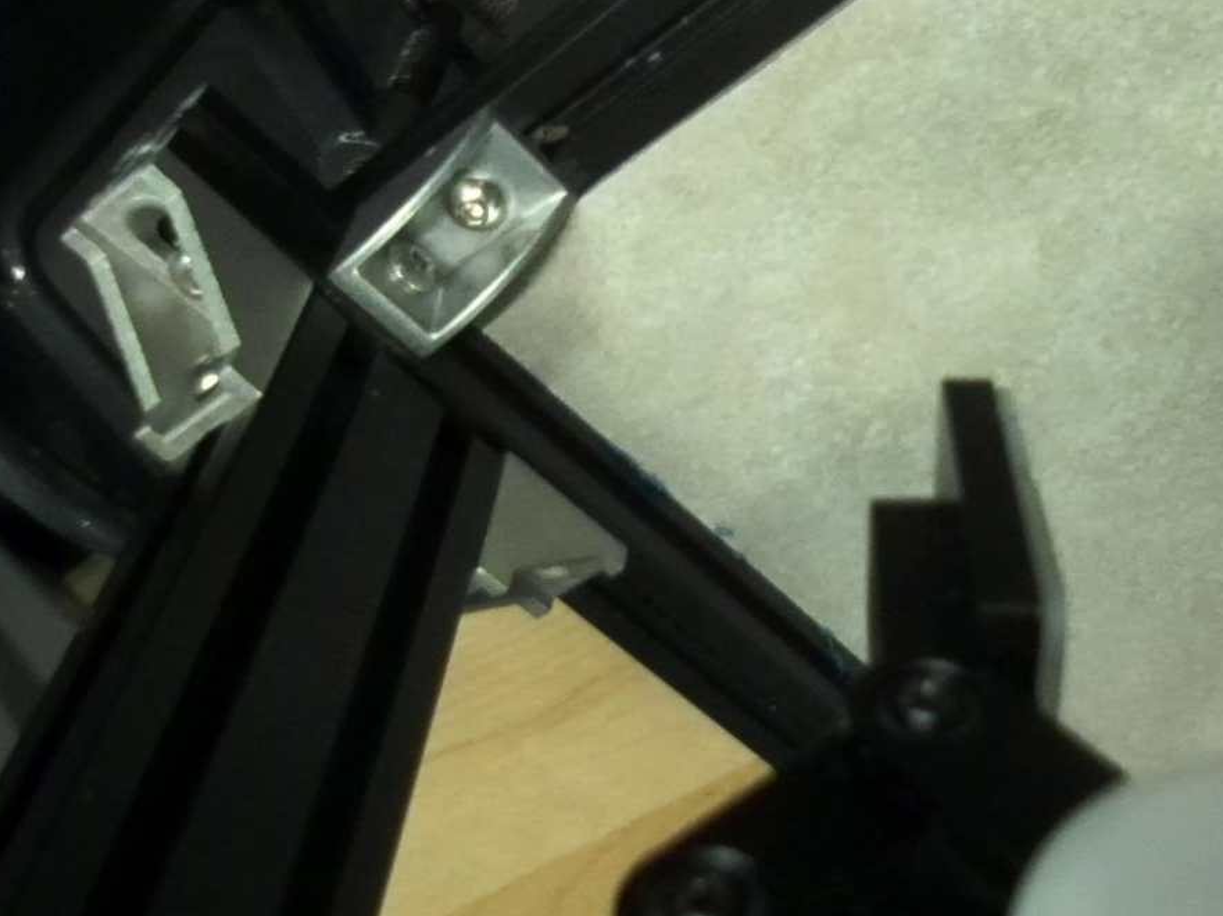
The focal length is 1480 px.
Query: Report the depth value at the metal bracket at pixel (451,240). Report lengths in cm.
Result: Estimated at 23 cm.
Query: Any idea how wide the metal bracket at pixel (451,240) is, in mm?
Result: Best guess: 20 mm.
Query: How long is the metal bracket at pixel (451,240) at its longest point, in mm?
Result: It measures roughly 35 mm.
